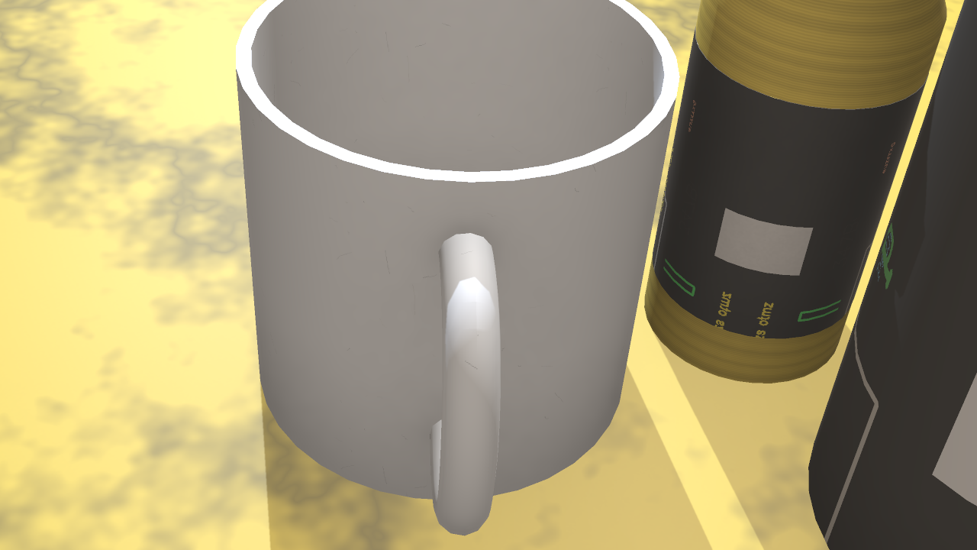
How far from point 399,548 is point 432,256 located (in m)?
0.07

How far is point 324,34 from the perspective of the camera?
278 millimetres

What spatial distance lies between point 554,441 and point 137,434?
9.3cm

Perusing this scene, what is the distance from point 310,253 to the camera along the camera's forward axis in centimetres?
23.7

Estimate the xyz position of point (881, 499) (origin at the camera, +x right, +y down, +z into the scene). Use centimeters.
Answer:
(7.5, 4.3, 23.8)

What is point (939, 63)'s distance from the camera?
1.414ft

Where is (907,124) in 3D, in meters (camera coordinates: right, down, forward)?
(0.090, -0.032, 0.267)

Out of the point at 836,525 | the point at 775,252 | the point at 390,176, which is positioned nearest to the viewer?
the point at 390,176

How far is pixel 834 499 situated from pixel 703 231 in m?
0.07

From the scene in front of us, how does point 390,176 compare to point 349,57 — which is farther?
point 349,57

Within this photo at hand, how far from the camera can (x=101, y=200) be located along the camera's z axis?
343mm

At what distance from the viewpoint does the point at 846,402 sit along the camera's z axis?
9.79 inches

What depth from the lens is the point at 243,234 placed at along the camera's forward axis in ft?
1.10

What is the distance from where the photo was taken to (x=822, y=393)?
0.30 m

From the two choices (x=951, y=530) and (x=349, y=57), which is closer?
(x=951, y=530)

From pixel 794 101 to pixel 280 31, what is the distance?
0.11m

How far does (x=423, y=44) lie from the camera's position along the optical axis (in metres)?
0.29

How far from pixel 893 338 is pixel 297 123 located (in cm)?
13.8

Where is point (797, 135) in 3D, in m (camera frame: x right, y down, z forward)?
(0.064, -0.029, 0.258)

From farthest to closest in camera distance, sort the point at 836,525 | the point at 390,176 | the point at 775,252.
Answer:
1. the point at 775,252
2. the point at 836,525
3. the point at 390,176

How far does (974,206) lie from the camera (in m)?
0.20

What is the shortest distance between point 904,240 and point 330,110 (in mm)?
135

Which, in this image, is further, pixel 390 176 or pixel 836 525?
pixel 836 525
